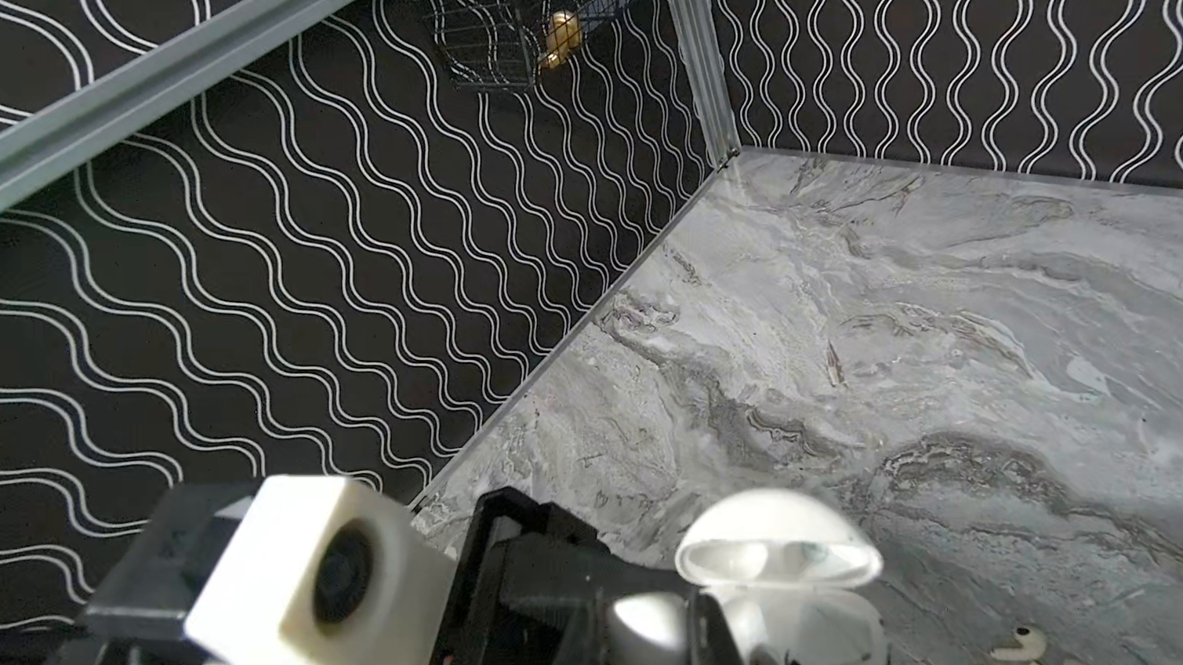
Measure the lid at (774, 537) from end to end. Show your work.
Actual size ~ 4.1 cm
Edge pixels: (685, 536), (867, 539)
Size in the image = sqrt((867 - 685)**2 + (539 - 536)**2) = 182 px
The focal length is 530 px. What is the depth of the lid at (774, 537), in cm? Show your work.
Depth = focal length * actual size / size in the image = 530 * 4.1 / 182 = 11.9 cm
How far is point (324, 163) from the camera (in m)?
0.46
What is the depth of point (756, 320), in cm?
56.4
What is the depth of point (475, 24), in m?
0.52
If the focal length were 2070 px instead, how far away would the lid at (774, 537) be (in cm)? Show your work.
Depth = focal length * actual size / size in the image = 2070 * 4.1 / 182 = 46.6 cm
